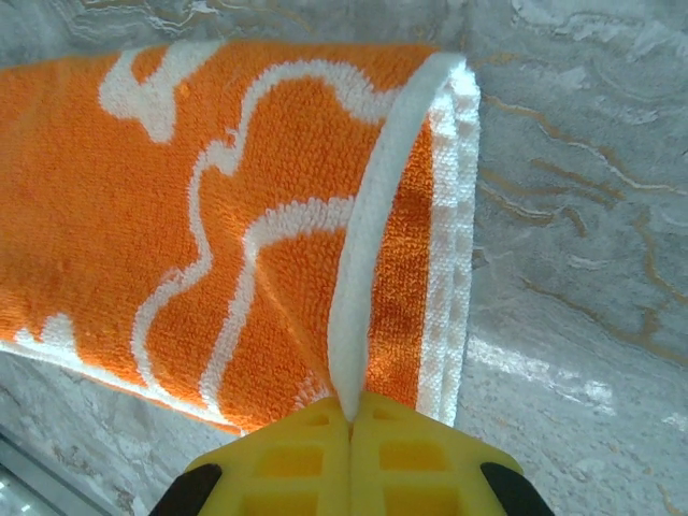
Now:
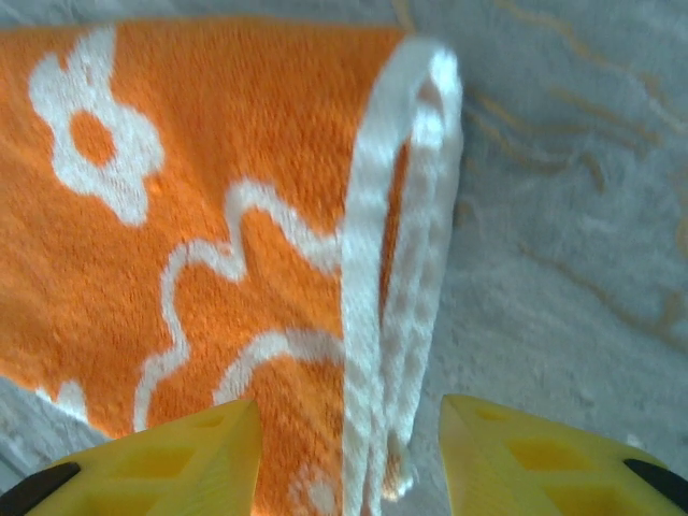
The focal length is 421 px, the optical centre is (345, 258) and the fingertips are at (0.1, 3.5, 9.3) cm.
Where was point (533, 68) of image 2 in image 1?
[519, 145]
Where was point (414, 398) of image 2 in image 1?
[452, 410]
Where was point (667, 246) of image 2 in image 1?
[638, 275]
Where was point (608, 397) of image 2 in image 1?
[610, 396]
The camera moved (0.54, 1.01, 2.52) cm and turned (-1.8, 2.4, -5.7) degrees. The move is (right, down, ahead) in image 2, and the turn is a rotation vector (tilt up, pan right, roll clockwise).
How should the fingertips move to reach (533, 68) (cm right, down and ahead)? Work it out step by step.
Same point in image 1: (519, 145)
Lens distortion: small
Without the rotation = (519, 145) rotated by (1.8, -2.4, 5.7) degrees = (511, 150)
Shift in y = 150 - 68 = 82 px
Pixels from centre = 150 - 258 = -108 px
Depth = (focal length * move down - pixels from centre * move ahead) / shift = (421 * 1.01 - (-108) * 2.52) / 82 = (425.21 - (-272.16)) / 82 = 697.37 / 82 = 8.5 cm
Right of the camera = (x - centre x) * depth / focal length = (533 - 345) * 8.5 / 421 = 3.8 cm
Down from the camera = (y - centre y) * depth / focal length = (68 - 258) * 8.5 / 421 = -3.8 cm
From the fingertips = (right, down, depth) - fingertips = (3.8, -3.8, 8.5) - (0.1, 3.5, 9.3) = (3.7, -7.3, -0.8) cm
If I closed now, would that point be between the fingertips? no
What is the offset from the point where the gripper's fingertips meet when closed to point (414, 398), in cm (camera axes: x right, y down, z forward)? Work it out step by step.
Same point in image 1: (452, 410)
Lens distortion: small
Without the rotation = (452, 410) rotated by (1.8, -2.4, 5.7) degrees = (418, 403)
Shift in y = 403 - 398 = 5 px, too small to triangulate
Estimated depth: about 10.6 cm
Right of the camera = (x - centre x) * depth / focal length = (414 - 345) * 10.6 / 421 = 1.7 cm
Down from the camera = (y - centre y) * depth / focal length = (398 - 258) * 10.6 / 421 = 3.5 cm
From the fingertips = (right, down, depth) - fingertips = (1.7, 3.5, 10.6) - (0.1, 3.5, 9.3) = (1.6, 0.0, 1.3) cm
If I closed now, would that point be between the fingertips? maybe
